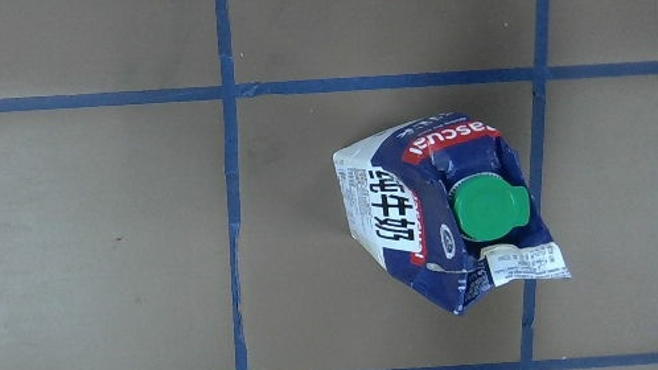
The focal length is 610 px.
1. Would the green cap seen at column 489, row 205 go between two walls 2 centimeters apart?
No
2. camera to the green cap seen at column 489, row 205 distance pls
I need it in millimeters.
290 millimeters
